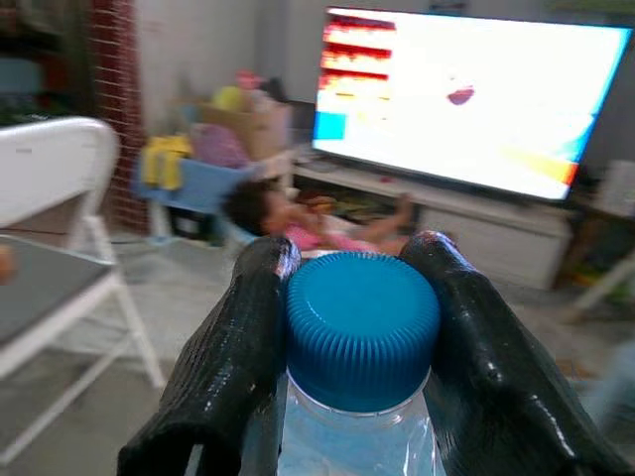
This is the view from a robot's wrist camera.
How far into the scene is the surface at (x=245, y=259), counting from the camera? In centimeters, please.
8.8cm
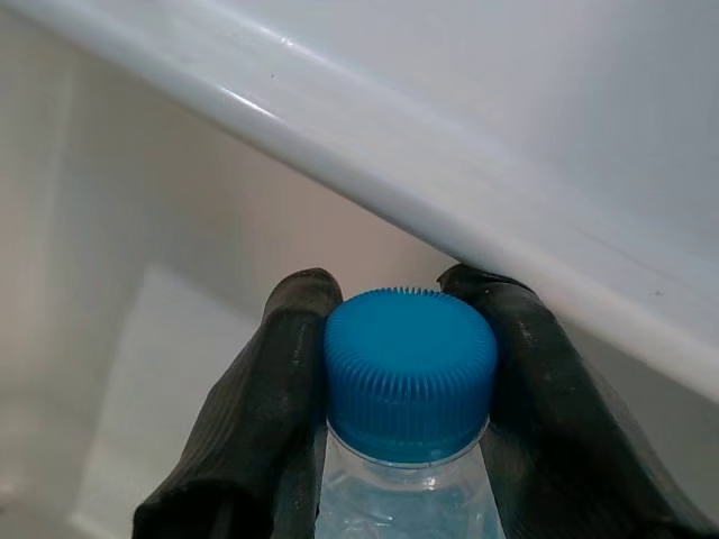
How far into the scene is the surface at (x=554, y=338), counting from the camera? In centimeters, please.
7.0cm
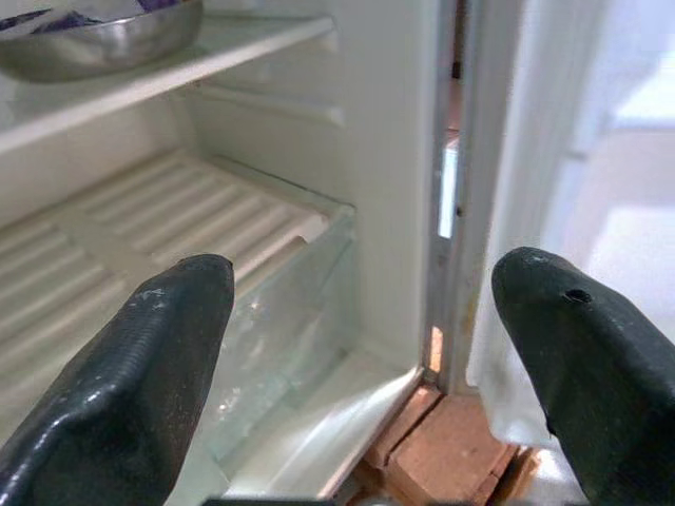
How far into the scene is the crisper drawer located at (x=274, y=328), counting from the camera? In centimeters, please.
41.0cm
